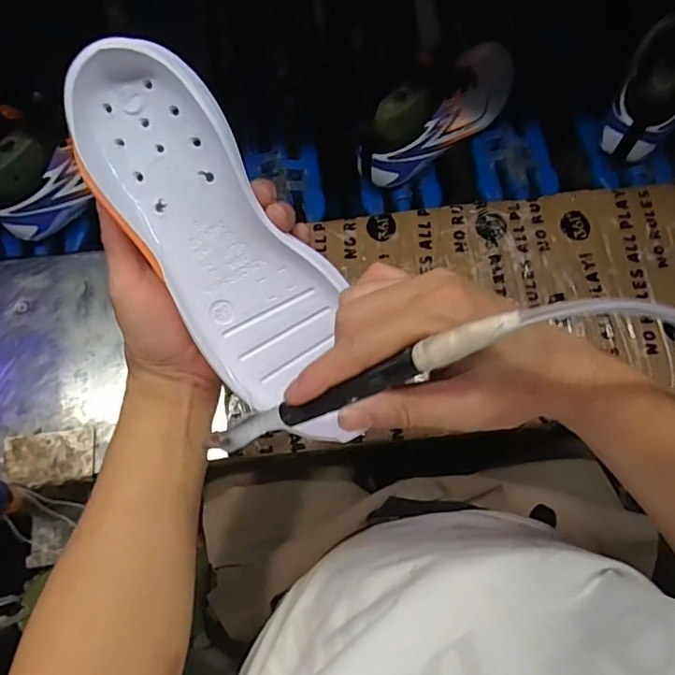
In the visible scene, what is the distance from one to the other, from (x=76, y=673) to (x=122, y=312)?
0.648ft

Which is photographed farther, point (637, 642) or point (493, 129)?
point (493, 129)

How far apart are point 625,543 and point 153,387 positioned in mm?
420

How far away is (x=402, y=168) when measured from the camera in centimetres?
59.6

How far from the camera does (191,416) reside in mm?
354

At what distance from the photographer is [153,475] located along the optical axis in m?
0.33

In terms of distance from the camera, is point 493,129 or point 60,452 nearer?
point 60,452

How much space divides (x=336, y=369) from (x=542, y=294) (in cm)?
36.2

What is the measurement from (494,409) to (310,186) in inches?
17.82

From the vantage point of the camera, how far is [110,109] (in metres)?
0.31

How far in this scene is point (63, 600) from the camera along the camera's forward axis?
0.30 meters

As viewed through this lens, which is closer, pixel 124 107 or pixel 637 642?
pixel 637 642

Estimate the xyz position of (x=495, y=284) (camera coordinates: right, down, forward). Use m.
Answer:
(0.162, -0.054, 0.550)

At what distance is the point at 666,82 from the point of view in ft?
1.85

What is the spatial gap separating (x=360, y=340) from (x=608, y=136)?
528 millimetres

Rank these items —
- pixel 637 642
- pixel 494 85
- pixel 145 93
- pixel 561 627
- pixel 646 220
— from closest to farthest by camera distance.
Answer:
1. pixel 637 642
2. pixel 561 627
3. pixel 145 93
4. pixel 646 220
5. pixel 494 85

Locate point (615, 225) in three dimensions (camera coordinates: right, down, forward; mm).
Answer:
(294, -118, 568)

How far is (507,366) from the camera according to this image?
0.25 m

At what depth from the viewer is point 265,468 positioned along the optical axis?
0.56 metres

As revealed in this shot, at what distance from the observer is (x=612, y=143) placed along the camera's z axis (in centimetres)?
61.6

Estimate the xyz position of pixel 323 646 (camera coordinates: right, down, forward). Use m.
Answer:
(-0.008, 0.174, 0.303)

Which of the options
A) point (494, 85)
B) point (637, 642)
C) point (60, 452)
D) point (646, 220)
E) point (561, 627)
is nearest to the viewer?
point (637, 642)

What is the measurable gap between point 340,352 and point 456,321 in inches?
2.21
